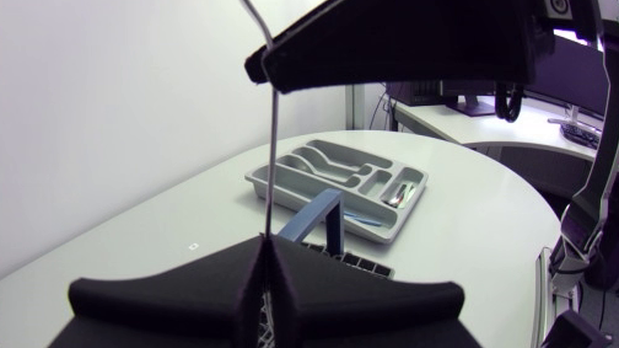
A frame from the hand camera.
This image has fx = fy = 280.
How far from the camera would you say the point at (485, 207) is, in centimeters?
It's about 56.6 centimeters away.
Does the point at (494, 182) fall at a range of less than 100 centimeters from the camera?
yes
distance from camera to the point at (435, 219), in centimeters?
Somewhere near 54.5 centimeters.
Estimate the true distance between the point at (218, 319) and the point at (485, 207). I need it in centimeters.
I'd say 68.9 centimeters.
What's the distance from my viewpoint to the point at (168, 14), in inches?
The depth is 22.8 inches.
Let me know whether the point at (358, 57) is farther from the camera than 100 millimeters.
no
